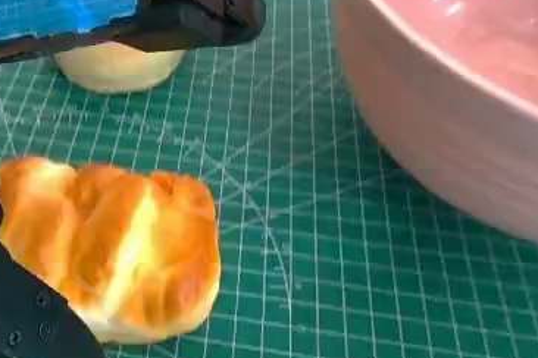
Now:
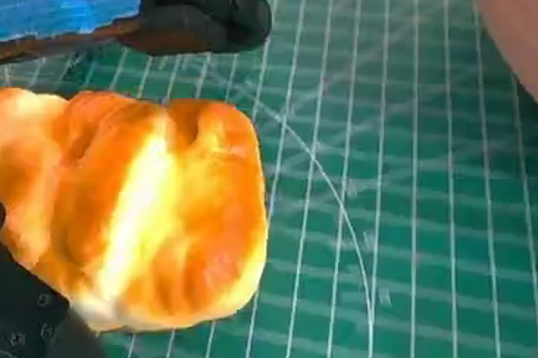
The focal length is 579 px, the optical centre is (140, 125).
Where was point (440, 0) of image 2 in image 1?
[327, 83]
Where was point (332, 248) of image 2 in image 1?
[262, 255]
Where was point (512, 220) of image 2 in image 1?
[378, 232]
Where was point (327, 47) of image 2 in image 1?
[250, 115]
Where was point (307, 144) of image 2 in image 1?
[240, 183]
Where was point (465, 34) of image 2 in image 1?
[344, 107]
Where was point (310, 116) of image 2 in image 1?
[241, 164]
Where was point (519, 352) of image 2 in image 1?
[385, 317]
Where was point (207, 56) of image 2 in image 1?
[164, 121]
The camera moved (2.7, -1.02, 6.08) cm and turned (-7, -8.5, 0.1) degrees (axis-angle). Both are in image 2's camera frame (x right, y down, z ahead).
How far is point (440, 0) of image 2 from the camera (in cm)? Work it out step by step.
Match in image 1: (327, 83)
Lens distortion: small
Without the rotation = (327, 83) rotated by (7, 8.5, -0.1) degrees = (432, 5)
Parallax in x = 432 - 440 = -8 px, too small to triangulate
Depth by eye: about 20.3 cm
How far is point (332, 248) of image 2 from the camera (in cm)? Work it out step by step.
Match in image 1: (262, 255)
Lens distortion: small
Without the rotation = (262, 255) rotated by (7, 8.5, -0.1) degrees = (352, 186)
Parallax in y = 186 - 248 = -62 px
Pixels from centre = 186 - 125 = 61 px
Depth = (focal length * move down - pixels from centre * move ahead) / parallax = (579 * (-1.02) - 61 * 6.08) / (-62) = (-590.58 - 370.88) / (-62) = -961.46 / (-62) = 15.5 cm
